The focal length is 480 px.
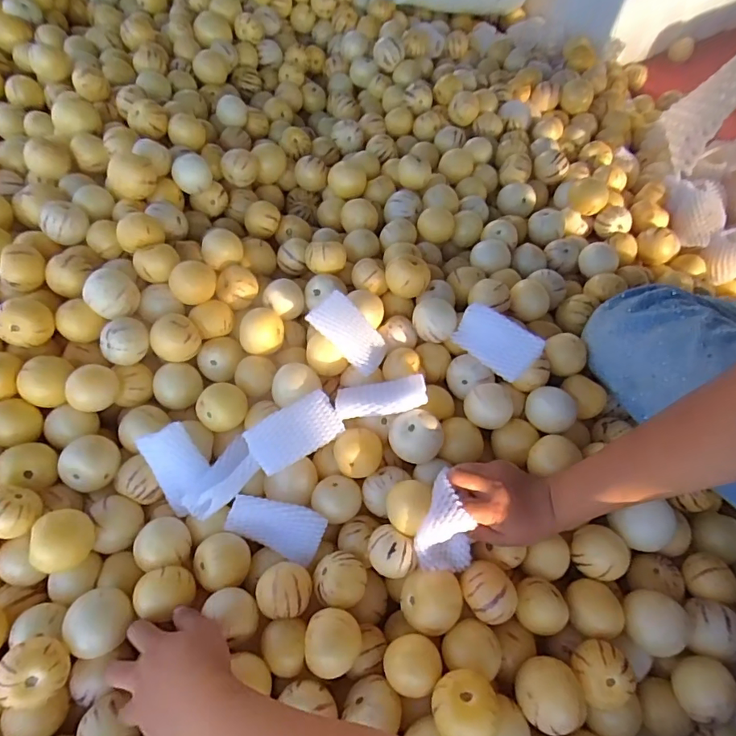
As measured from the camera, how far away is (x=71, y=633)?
436 millimetres

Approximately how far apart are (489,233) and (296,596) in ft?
1.81

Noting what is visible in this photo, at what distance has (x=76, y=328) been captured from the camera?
0.56 m

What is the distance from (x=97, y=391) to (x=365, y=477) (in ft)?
1.03

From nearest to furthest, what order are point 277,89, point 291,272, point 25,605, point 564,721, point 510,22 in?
point 564,721 < point 25,605 < point 291,272 < point 277,89 < point 510,22

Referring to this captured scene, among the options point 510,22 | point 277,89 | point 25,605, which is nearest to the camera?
point 25,605

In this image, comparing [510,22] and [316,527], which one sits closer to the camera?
[316,527]

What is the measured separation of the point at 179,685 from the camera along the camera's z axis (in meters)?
0.37

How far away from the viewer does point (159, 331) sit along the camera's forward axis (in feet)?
1.81

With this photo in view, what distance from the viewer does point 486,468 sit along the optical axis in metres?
0.50

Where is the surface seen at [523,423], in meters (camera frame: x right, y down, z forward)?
(0.181, 0.065, 0.564)

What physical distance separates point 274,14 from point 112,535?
1035 mm

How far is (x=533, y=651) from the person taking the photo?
1.555ft

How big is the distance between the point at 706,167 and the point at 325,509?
86.2 centimetres

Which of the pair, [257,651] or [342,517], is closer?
[257,651]

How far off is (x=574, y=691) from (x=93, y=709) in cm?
42.7

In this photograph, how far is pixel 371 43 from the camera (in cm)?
100.3

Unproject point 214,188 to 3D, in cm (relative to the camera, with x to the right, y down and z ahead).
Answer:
(-22.4, -26.2, 70.4)

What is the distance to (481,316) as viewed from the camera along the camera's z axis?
1.886ft

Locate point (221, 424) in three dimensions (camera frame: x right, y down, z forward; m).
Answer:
(-0.168, 0.065, 0.551)

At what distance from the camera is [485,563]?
486 millimetres

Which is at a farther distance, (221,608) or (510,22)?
(510,22)

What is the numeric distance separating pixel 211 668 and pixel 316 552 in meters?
0.15
